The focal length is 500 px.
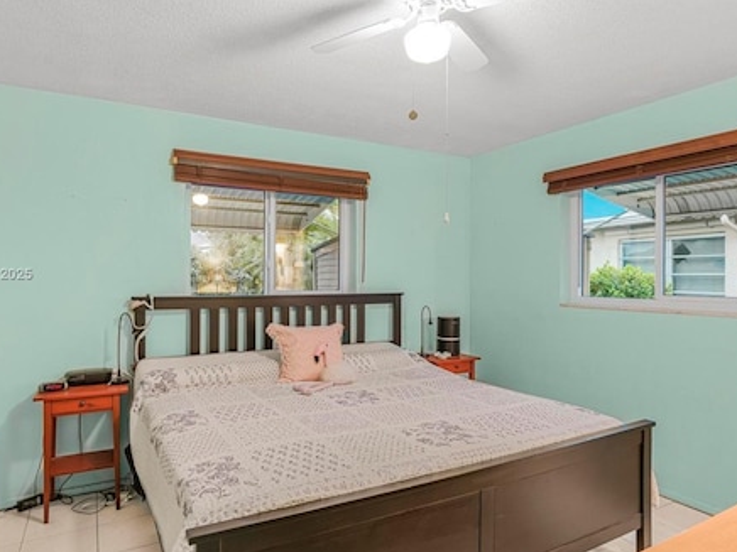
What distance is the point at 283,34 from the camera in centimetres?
228

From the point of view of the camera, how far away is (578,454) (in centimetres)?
209

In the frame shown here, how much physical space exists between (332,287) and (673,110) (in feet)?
8.63

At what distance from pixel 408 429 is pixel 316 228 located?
2.17m

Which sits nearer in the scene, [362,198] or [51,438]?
[51,438]

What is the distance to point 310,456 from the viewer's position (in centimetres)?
189

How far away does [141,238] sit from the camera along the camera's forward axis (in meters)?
3.26

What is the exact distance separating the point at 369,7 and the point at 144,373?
2.30 metres

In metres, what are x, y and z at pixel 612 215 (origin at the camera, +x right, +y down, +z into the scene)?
(1.78, -0.45, 3.69)

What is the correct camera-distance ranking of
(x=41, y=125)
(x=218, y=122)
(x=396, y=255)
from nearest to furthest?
(x=41, y=125) → (x=218, y=122) → (x=396, y=255)

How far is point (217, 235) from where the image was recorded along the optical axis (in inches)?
143

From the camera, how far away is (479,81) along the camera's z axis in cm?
285

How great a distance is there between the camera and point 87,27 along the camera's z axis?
2199 millimetres

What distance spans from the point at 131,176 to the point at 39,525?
6.89 feet

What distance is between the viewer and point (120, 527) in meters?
2.66

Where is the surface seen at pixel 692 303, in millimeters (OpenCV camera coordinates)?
(1978, 165, 3104)

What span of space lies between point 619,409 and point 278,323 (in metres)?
2.42

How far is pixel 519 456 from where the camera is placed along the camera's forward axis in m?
1.93

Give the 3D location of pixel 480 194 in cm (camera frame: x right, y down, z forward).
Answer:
(101, -74, 455)

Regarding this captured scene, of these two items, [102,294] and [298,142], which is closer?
[102,294]

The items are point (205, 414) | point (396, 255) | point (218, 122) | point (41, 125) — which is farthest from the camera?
point (396, 255)

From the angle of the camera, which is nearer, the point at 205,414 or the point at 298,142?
the point at 205,414

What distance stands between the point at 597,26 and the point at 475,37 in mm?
521
